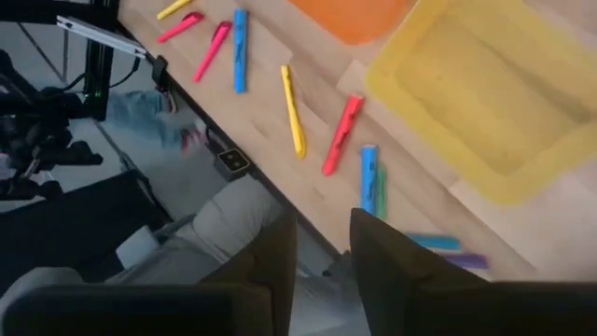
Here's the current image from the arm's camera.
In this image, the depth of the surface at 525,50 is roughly 282 mm.
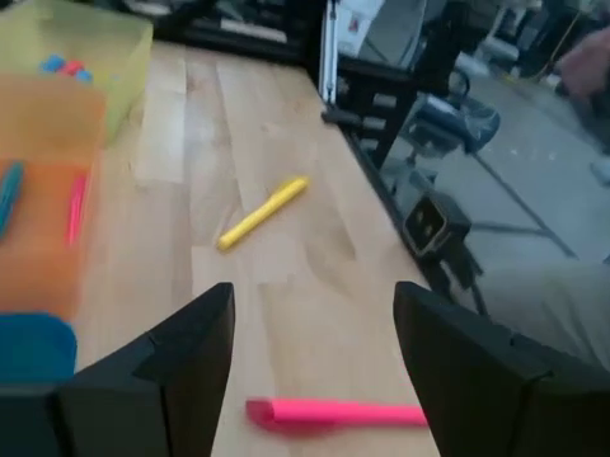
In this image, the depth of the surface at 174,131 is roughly 423 mm.
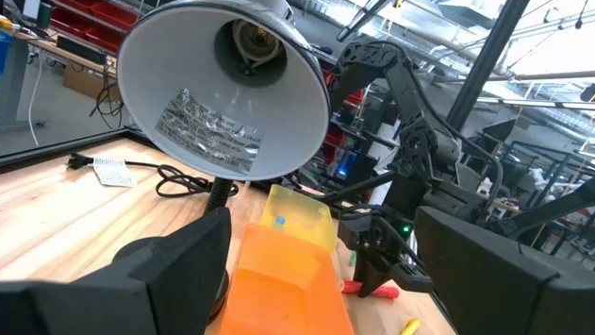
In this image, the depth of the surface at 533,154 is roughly 4112 mm.
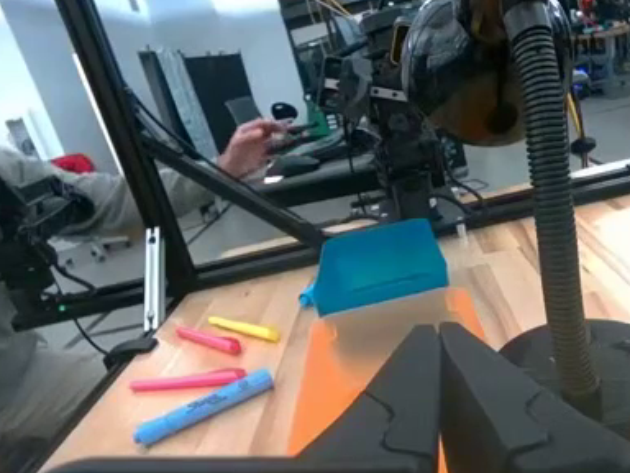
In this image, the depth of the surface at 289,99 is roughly 5530 mm.
